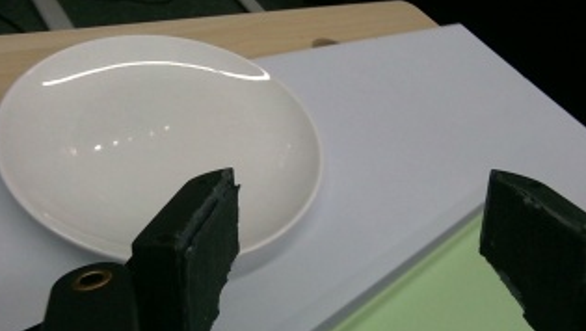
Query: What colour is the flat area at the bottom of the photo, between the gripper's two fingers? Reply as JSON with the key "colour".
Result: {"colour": "light green"}
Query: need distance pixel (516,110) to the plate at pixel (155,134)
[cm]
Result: about 42.4 centimeters
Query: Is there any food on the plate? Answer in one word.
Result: No
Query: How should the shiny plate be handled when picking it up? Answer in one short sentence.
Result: Grip it gently by the rim and keep it level so it doesn't slip or chip.
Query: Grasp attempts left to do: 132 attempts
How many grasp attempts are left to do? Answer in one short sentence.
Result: There are 132 attempts left to do.
